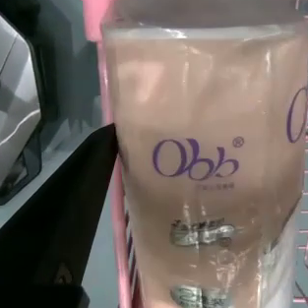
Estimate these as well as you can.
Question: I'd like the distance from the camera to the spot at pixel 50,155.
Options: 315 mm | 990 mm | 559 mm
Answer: 990 mm

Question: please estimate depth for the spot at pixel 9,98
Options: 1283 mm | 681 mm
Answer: 681 mm

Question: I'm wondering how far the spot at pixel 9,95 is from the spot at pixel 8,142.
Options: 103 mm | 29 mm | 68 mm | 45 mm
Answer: 103 mm

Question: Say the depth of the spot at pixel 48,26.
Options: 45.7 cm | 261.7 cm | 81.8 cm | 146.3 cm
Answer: 81.8 cm

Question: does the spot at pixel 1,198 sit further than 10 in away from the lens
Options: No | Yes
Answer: Yes

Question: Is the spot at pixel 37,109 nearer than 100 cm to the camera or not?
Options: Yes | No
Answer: Yes

